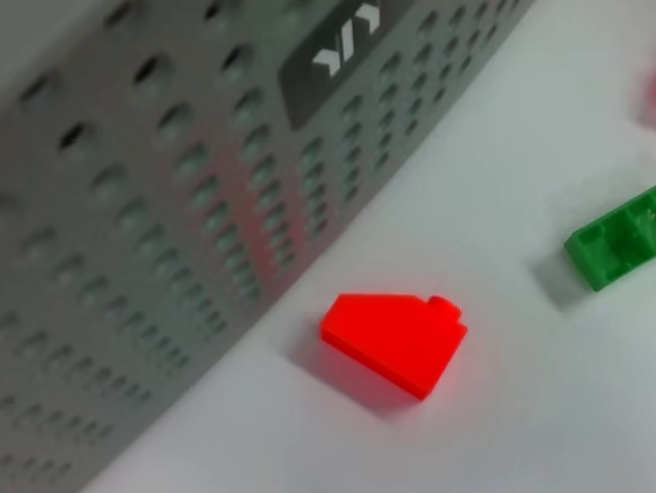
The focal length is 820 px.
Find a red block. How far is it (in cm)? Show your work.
Position in the image: (402, 336)
Edges: (342, 294), (449, 359)
Apparent span = √((449 − 342)² + (359 − 294)²) = 125 px
True span ≈ 3.0 cm
Distance = focal length × true span / apparent span = 820 × 3.0 / 125 = 19.7 cm
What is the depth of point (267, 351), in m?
0.21
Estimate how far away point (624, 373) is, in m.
0.21
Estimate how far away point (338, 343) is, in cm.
20.5
